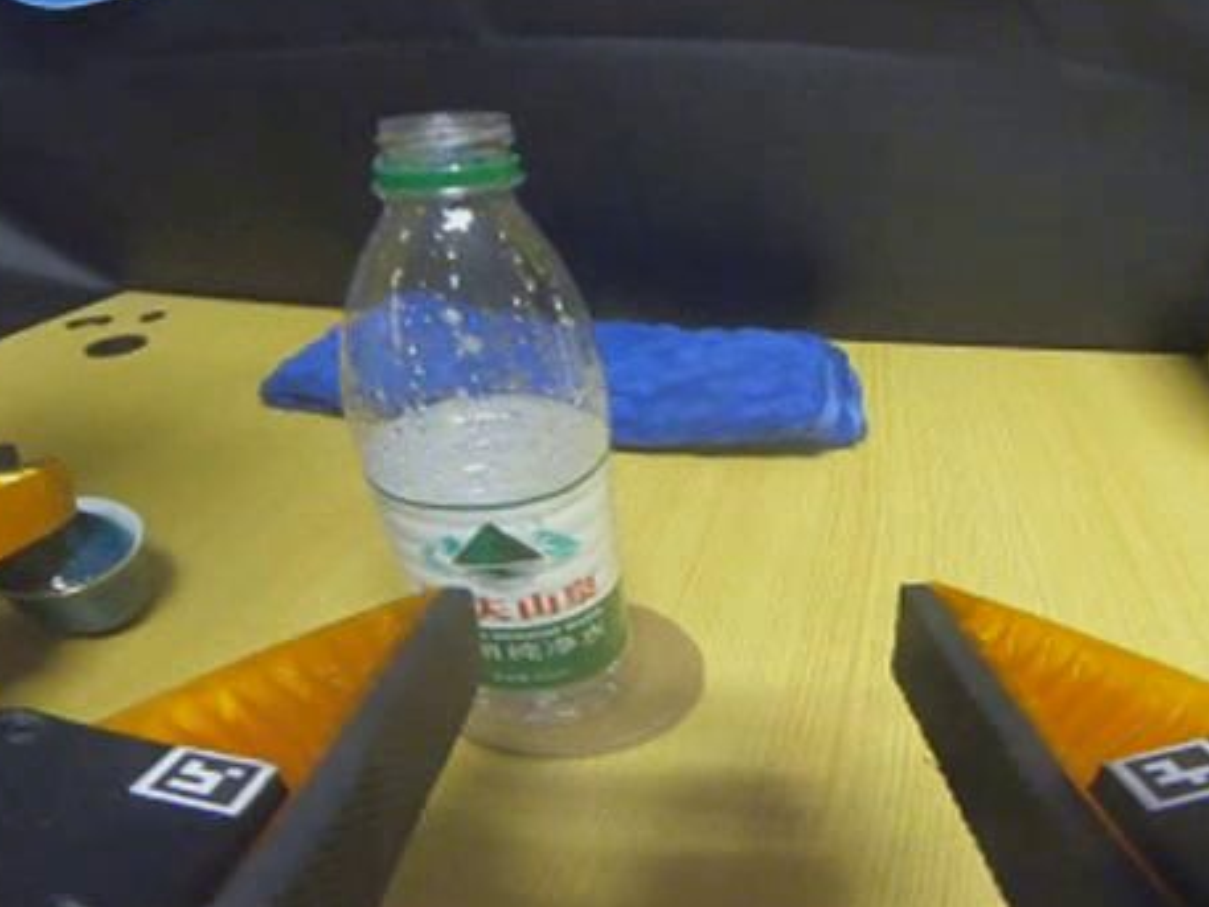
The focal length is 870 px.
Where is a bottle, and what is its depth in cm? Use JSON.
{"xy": [474, 390], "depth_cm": 19.5}
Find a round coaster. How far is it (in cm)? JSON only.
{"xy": [662, 659], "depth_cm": 30.1}
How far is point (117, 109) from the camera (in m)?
0.613
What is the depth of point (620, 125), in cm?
55.7
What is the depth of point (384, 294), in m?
0.193
